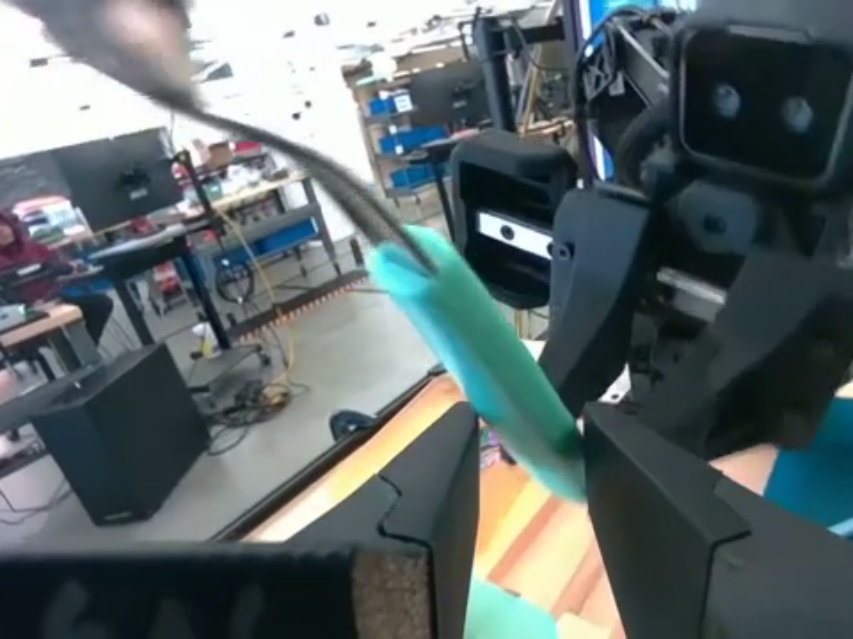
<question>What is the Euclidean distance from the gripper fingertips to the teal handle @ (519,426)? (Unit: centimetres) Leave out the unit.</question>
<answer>0.4</answer>
